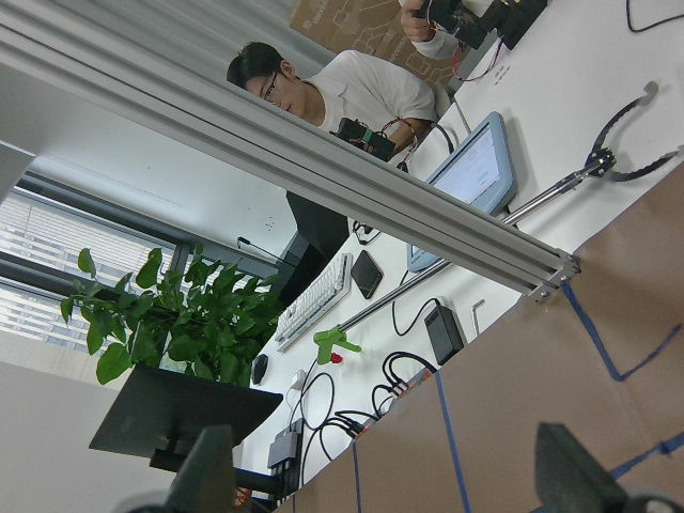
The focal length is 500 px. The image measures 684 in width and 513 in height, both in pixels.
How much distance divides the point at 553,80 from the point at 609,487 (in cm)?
89.0

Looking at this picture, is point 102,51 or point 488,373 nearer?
point 102,51

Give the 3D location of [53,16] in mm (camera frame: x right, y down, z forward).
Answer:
(-216, -178, 367)

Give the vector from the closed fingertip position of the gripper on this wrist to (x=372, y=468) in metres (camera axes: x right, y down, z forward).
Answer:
(0.034, 0.284, 0.641)

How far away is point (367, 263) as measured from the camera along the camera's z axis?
48.96 inches

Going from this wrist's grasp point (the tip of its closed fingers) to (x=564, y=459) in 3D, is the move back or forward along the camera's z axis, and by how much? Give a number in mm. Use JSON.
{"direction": "back", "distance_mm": 35}

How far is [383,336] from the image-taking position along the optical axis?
106.4cm

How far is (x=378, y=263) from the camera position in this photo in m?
1.20

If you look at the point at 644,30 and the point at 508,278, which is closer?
the point at 508,278

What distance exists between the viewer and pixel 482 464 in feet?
1.98

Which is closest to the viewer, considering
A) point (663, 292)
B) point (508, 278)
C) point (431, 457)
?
point (663, 292)

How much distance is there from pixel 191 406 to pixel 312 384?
1.099ft

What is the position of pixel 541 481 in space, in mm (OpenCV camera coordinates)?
(56, 64, 141)

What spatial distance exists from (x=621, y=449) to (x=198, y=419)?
88.1cm

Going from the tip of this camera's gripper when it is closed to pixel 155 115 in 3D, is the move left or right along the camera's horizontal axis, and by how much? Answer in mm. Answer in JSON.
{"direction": "left", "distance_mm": 172}

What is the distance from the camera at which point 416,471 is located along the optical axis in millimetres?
704

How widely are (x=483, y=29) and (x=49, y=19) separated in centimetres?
88.0

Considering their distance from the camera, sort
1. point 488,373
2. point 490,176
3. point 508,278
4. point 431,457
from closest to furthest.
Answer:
point 508,278 < point 488,373 < point 431,457 < point 490,176

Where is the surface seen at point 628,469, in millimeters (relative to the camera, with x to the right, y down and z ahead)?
(259, 194, 450)

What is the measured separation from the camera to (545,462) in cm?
13.8

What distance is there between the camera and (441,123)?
117.7cm

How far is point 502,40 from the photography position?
1.03m

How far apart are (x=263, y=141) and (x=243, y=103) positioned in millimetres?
37

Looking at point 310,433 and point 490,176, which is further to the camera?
point 310,433

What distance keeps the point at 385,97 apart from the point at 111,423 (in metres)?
1.11

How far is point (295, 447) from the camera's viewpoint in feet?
3.95

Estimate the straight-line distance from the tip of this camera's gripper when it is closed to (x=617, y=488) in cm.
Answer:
7.0
